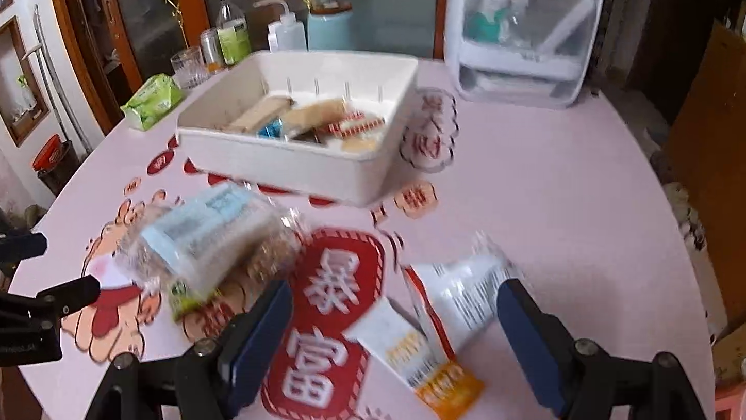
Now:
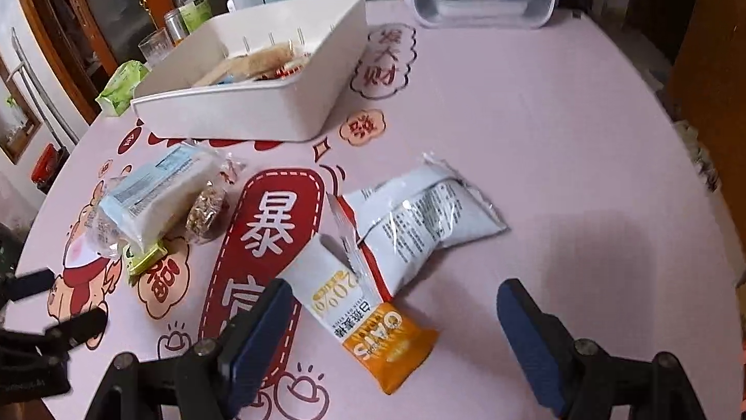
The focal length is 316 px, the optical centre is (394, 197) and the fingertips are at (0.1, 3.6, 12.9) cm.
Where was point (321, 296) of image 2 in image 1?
[395, 353]
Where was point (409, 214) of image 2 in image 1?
[476, 290]
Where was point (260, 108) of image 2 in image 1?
[329, 173]
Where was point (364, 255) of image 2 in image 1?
[432, 321]
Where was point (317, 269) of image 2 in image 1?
[389, 329]
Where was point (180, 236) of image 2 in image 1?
[235, 281]
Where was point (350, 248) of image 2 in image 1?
[421, 315]
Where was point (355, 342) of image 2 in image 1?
[426, 391]
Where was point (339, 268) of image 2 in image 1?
[410, 330]
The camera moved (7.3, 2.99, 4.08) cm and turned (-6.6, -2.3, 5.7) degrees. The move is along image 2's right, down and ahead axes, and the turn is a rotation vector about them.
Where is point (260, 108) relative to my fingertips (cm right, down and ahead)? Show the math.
Same point in image 1: (329, 173)
Lens distortion: too large to triangulate
Estimated depth ≈ 28.8 cm
Right of the camera ≈ -13.4 cm
Down from the camera ≈ -8.9 cm
From the fingertips = (right, down, depth) - fingertips = (-13.4, -8.9, 28.8) - (0.1, 3.6, 12.9) = (-13.5, -12.5, 15.9) cm
Between the fingers? no
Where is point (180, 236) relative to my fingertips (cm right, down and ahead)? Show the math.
Same point in image 1: (235, 281)
Lens distortion: too large to triangulate
Estimated depth ≈ 27.5 cm
Right of the camera ≈ -22.5 cm
Down from the camera ≈ 4.1 cm
From the fingertips = (right, down, depth) - fingertips = (-22.5, 4.1, 27.5) - (0.1, 3.6, 12.9) = (-22.6, 0.5, 14.6) cm
Between the fingers? no
